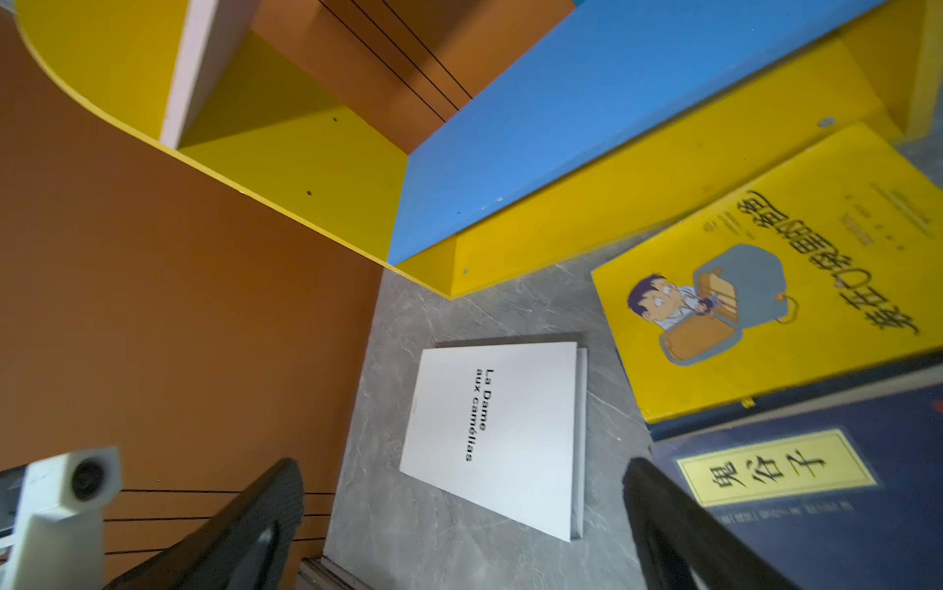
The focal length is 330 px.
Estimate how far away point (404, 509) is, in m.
0.487
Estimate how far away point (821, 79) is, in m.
0.291
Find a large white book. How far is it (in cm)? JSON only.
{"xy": [495, 431], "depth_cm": 39.1}
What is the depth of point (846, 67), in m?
0.281
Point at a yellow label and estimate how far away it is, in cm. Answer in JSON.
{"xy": [807, 463], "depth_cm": 20.1}
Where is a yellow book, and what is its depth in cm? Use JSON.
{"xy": [787, 289], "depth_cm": 23.5}
